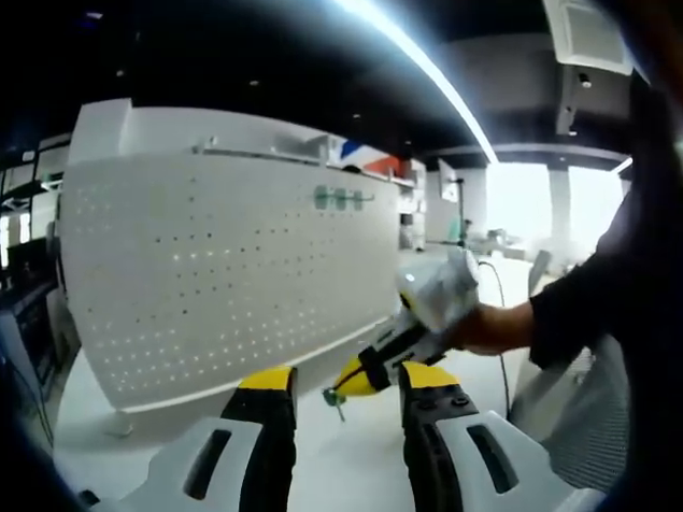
Which is closer: the hook at pixel column 337, row 401, the white perforated mounting plate at pixel column 233, row 276?
The hook

I want to know how far the spot at pixel column 479, row 165 is from the camera.
433.3cm

I need to know: is the spot at pixel column 384, row 339 nearer the camera than the spot at pixel column 273, row 182 is? True or false?
True

Using depth, how far is the spot at pixel column 251, row 153 from the hook at pixel column 337, row 401?
248.0cm

